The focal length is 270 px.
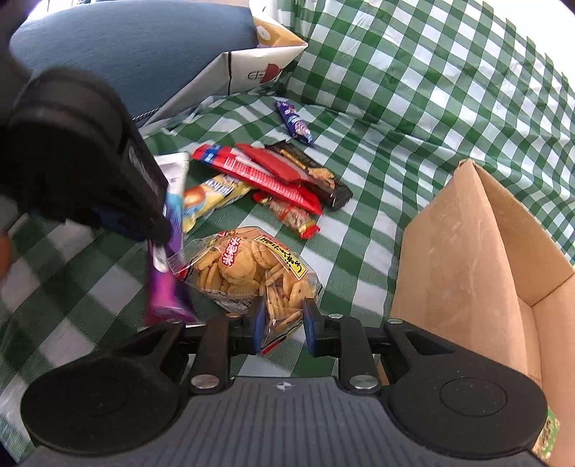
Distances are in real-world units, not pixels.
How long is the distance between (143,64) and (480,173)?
368 millimetres

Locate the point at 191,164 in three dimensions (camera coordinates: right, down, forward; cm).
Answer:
(-9.5, -7.8, 25.4)

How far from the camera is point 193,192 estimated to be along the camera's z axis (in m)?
0.21

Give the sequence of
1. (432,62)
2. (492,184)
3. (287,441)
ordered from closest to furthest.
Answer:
(287,441) < (492,184) < (432,62)

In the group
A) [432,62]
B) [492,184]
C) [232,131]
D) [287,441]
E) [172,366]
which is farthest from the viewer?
[432,62]

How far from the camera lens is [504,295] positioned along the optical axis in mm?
100

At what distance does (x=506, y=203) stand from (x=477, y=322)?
0.21 meters

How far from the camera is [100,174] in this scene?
66 millimetres

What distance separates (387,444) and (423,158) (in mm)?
497

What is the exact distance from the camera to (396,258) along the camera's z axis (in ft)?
0.93

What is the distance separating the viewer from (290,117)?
0.37 m

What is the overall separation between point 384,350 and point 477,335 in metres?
0.07

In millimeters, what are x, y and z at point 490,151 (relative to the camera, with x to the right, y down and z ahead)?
(389, -170, 378)

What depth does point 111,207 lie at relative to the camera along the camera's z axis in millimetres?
94

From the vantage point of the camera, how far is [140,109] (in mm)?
239

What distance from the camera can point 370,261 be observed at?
26.7 cm

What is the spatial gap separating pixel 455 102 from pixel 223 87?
1.302 ft

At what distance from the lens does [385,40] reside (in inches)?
13.14

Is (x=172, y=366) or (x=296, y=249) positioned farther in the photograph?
(x=296, y=249)

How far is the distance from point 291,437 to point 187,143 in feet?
1.00

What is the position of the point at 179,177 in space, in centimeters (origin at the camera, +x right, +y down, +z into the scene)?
(-8.6, -5.2, 20.4)

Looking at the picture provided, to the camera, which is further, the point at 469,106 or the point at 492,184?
the point at 469,106

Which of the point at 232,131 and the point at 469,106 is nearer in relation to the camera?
the point at 232,131
